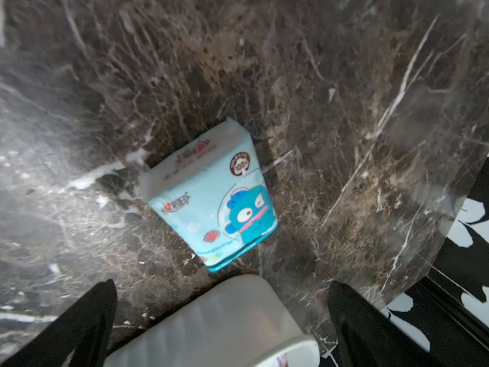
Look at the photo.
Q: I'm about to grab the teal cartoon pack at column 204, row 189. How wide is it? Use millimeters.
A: approximately 49 mm
